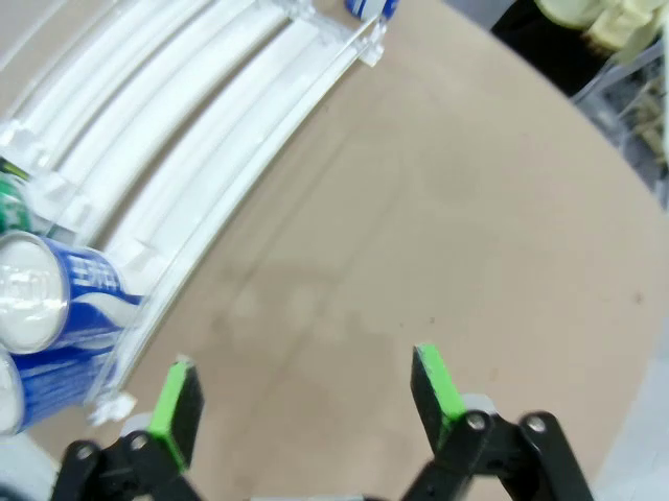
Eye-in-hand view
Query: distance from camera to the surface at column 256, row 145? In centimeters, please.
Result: 29 cm
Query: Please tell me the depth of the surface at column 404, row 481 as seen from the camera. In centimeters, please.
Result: 29 cm
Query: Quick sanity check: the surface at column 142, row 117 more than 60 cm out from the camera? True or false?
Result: false
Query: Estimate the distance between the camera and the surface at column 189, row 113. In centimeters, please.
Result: 29 cm
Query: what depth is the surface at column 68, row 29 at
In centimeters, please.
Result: 28 cm
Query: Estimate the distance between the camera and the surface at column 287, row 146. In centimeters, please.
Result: 31 cm
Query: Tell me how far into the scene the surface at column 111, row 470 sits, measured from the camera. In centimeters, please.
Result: 8 cm
